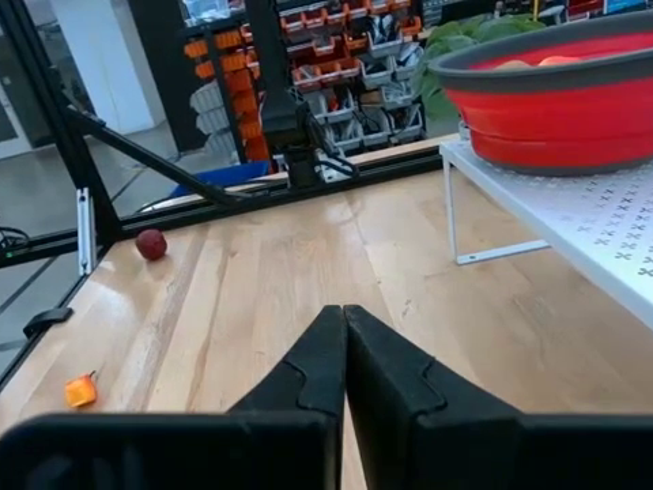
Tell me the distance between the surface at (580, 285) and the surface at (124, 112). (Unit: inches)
218.8 in
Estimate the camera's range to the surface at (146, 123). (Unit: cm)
512.3 cm
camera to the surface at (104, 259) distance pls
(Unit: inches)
27.9 in
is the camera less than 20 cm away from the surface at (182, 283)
no
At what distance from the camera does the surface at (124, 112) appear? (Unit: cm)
504.8 cm
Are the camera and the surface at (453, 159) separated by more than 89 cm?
no
